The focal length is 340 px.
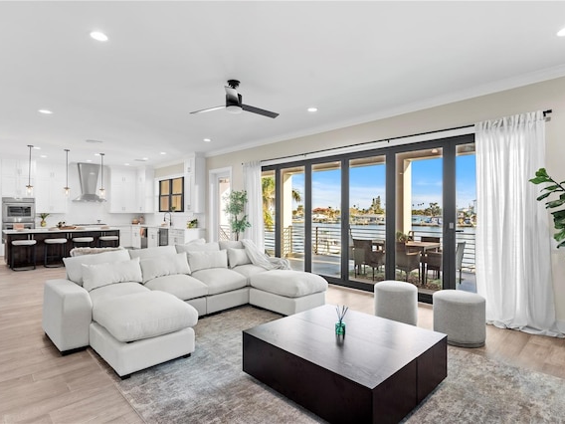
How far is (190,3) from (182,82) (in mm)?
1545

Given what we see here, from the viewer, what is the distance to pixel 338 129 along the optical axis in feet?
18.9

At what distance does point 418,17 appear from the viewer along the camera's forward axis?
8.56 feet

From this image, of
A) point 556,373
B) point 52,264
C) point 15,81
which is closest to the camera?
point 556,373

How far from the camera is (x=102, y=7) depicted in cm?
249

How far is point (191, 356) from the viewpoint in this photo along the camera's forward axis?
9.87 ft

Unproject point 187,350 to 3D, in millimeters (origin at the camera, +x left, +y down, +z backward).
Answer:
(831, 1216, -2972)

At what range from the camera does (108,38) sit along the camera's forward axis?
2.93 meters

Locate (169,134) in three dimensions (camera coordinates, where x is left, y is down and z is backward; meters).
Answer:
(2.21, -1.51, -6.65)

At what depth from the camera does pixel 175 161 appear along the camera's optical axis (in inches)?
384

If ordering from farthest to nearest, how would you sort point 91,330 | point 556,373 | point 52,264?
point 52,264, point 91,330, point 556,373

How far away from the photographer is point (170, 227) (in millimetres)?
9456

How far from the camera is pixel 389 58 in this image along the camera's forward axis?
10.9 ft

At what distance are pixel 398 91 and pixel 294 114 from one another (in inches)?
65.1

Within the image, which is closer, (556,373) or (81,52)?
(556,373)

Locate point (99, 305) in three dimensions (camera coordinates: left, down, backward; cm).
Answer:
(167, 85, -312)

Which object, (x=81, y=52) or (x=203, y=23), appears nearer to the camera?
(x=203, y=23)

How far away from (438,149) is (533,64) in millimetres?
1420

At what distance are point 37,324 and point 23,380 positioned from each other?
4.91 feet

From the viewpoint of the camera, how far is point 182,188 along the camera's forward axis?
31.5ft

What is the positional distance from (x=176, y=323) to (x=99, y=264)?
1.55 metres

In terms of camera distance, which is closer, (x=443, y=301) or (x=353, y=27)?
(x=353, y=27)

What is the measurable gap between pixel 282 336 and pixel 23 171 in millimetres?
10060
